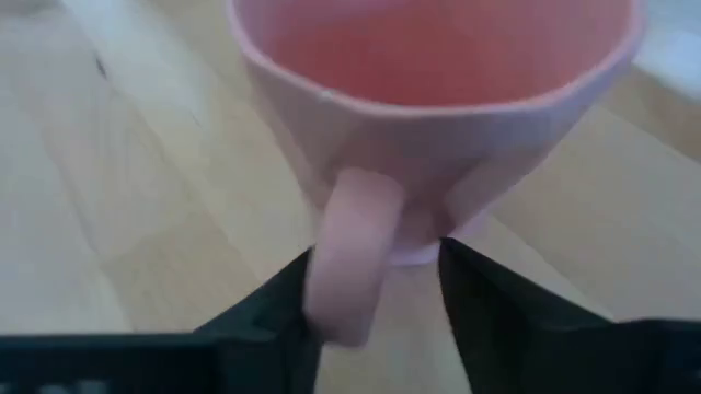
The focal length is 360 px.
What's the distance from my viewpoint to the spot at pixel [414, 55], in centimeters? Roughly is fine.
The estimated depth of the spot at pixel [414, 55] from the camera is 14 cm.
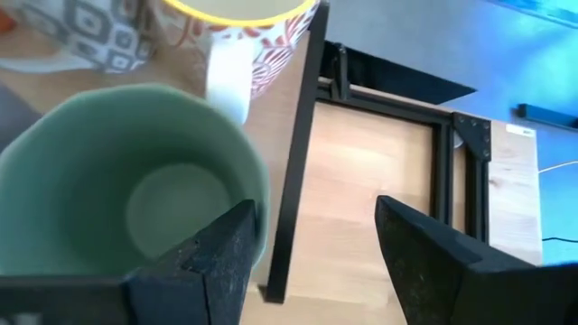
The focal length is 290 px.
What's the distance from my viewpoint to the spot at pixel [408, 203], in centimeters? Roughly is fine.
The estimated depth of the spot at pixel [408, 203] from the camera is 38 cm.
